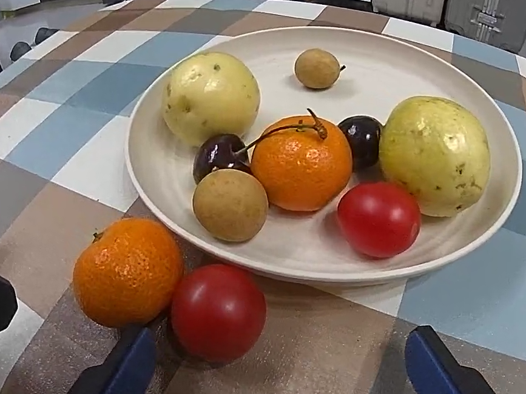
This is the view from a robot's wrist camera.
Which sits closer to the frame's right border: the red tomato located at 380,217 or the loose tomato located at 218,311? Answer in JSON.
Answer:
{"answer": "the red tomato"}
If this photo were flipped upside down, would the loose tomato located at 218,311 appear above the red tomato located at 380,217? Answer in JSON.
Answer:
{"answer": "yes"}
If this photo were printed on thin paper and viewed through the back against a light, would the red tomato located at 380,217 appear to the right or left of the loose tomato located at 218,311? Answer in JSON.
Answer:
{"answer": "left"}
